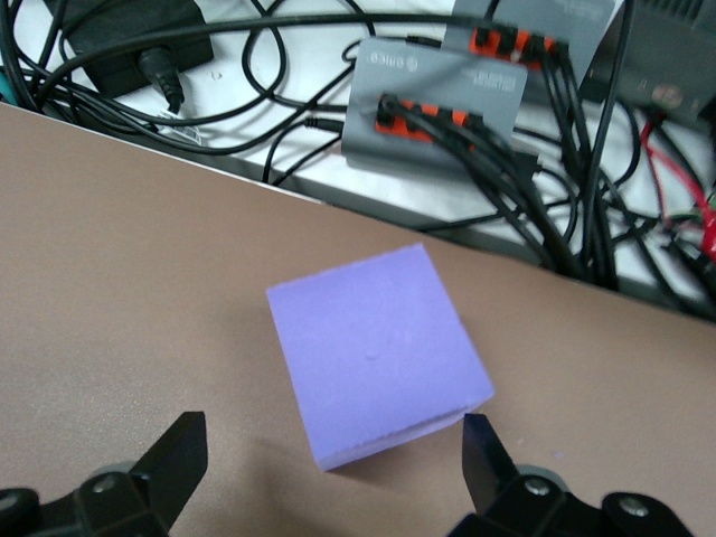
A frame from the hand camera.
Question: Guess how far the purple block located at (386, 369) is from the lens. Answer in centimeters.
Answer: The purple block located at (386, 369) sits about 14.0 cm away.

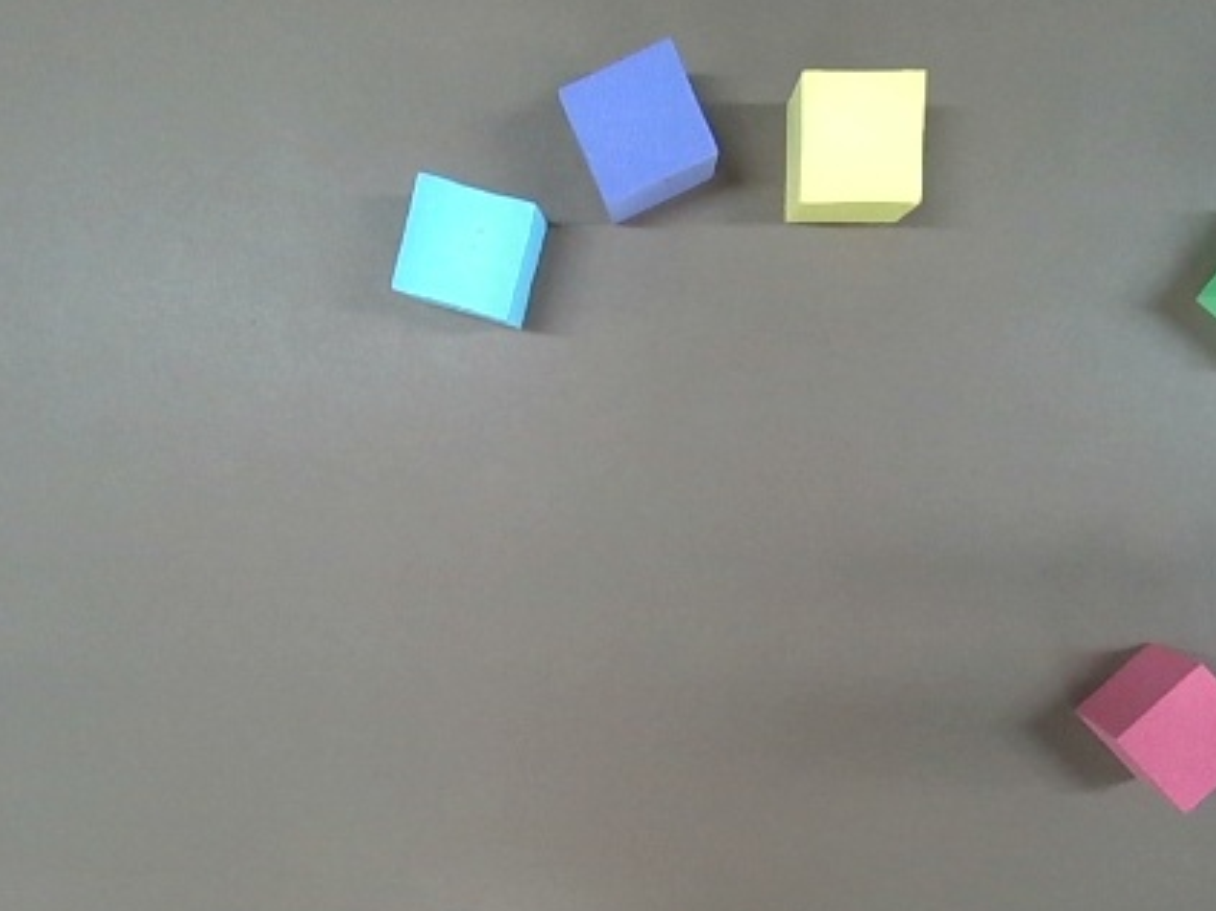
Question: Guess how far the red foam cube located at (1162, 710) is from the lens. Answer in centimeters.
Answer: The red foam cube located at (1162, 710) sits about 59.1 cm away.

